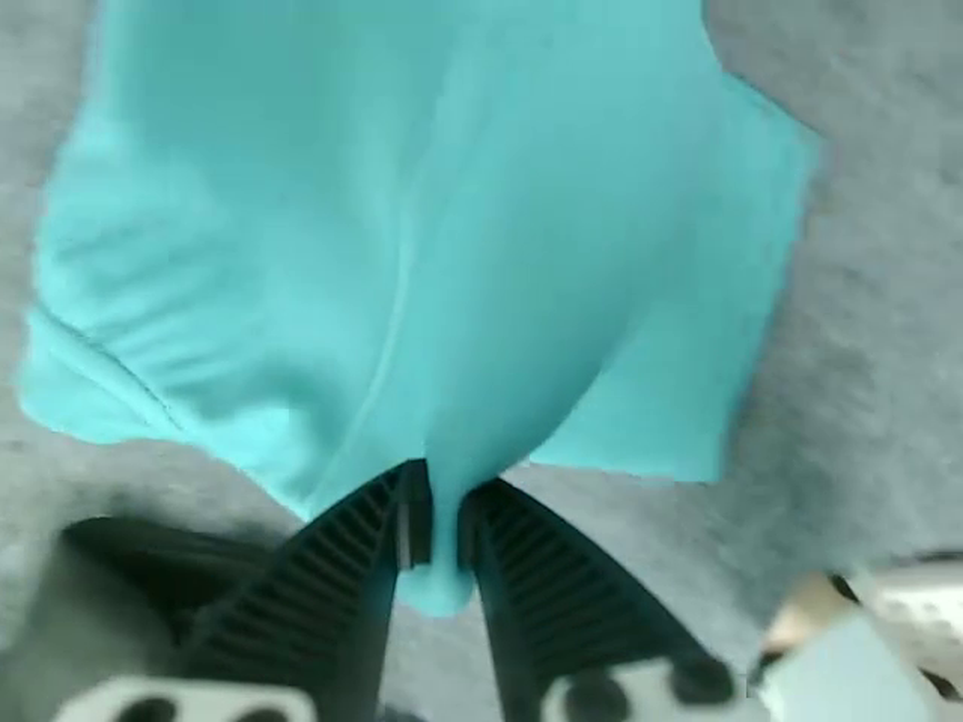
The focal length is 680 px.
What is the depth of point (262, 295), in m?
0.194
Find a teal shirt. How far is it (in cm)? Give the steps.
Pixel: (355, 236)
Edges: (56, 164), (754, 359)
Span in pixels = sqrt((754 - 56)^2 + (359 - 164)^2) = 725 px
Real span: about 21.3 cm
Distance from the camera = focal length * real span / span in pixels = 680 * 21.3 / 725 = 20.0 cm
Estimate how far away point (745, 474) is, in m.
0.225
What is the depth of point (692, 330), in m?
0.195
